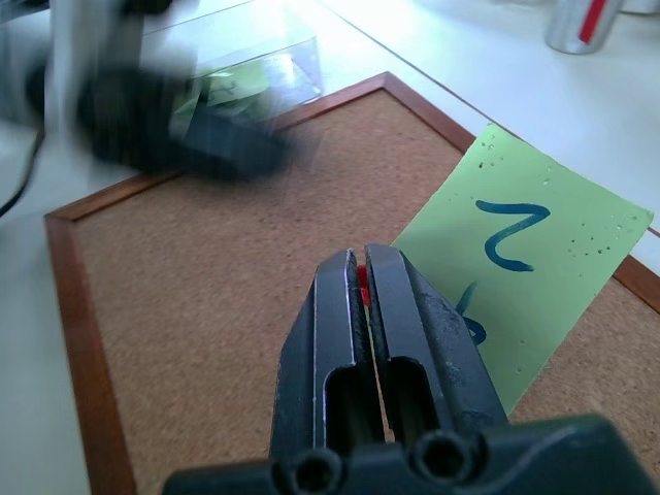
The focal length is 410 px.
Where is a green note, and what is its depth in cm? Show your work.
Position in the image: (519, 237)
Edges: (429, 200), (581, 313)
Size in the image = sqrt((581 - 429)**2 + (313 - 200)**2) = 189 px
Physical size ~ 5.0 cm
Distance from the camera = focal length * physical size / size in the image = 410 * 5.0 / 189 = 10.8 cm
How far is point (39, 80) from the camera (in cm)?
19.1
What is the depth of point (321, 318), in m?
0.074
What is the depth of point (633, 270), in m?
0.225
